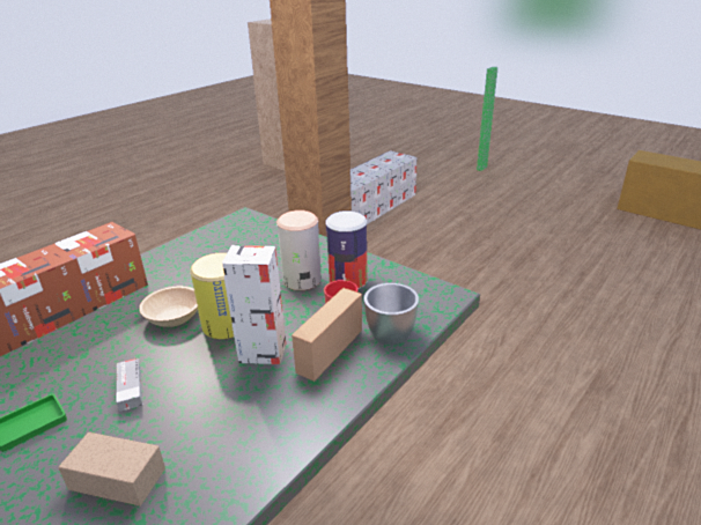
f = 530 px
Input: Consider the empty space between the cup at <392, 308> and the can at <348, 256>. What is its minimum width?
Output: 84 millimeters.
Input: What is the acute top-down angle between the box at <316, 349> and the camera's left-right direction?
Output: 58°.
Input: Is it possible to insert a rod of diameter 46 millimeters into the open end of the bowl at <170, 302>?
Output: Yes.
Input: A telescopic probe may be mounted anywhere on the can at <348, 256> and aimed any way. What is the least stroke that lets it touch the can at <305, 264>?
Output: 14 millimeters.
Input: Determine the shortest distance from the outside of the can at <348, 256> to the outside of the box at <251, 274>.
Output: 153 millimeters.
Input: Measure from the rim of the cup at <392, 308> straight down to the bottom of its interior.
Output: 59 millimeters.
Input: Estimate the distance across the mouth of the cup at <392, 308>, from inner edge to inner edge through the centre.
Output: 71 millimeters.
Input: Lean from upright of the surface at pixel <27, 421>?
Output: 90°.
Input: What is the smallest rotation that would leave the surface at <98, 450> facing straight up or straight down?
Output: 0°.
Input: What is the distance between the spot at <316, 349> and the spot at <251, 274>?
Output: 130 millimeters.
